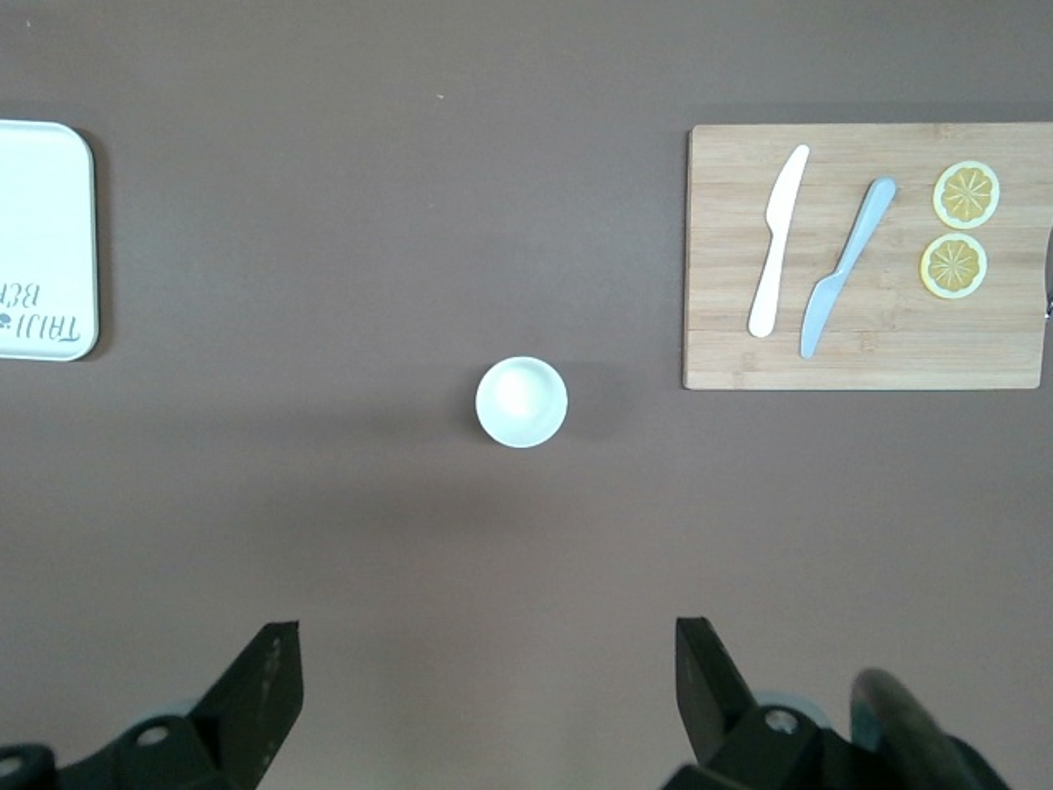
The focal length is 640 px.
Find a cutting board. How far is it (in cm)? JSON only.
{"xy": [894, 336], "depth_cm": 59.0}
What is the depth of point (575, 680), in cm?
64.7
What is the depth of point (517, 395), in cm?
59.8
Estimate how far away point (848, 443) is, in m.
0.611
